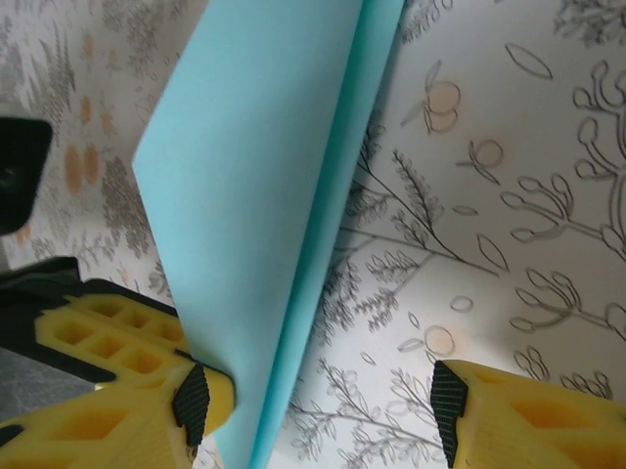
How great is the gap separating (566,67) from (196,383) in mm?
111

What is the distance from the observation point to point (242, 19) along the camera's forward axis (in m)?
0.099

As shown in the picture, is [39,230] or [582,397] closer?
[582,397]

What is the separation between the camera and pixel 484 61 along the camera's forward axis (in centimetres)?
9.7

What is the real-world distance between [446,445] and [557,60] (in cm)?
9.2

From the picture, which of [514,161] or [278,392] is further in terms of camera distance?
[278,392]

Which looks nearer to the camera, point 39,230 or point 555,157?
point 555,157

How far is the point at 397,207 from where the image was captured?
0.386ft

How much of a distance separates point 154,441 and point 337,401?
0.288 ft

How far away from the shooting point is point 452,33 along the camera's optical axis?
10.2 cm

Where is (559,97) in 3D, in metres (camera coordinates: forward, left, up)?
(0.087, -0.056, 0.032)

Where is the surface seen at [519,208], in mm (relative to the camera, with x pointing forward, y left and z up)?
(95, -51, 6)

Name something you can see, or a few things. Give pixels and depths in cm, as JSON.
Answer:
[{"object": "paper", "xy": [263, 194], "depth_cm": 11.0}]

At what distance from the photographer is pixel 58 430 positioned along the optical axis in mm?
63

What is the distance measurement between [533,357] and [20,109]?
1.650ft

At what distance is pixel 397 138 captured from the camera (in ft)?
0.379

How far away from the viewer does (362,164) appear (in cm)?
12.5

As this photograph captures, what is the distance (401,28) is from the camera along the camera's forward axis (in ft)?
0.366
